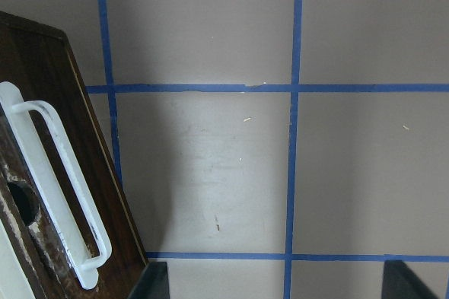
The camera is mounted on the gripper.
tool tip to the handle at (x=16, y=108) along axis (centimeters): 15.7
Image vertical correction to aim the fingers at the handle at (x=16, y=108): up
sideways alignment to the handle at (x=16, y=108) (centimeters; count left as positive): 21.5
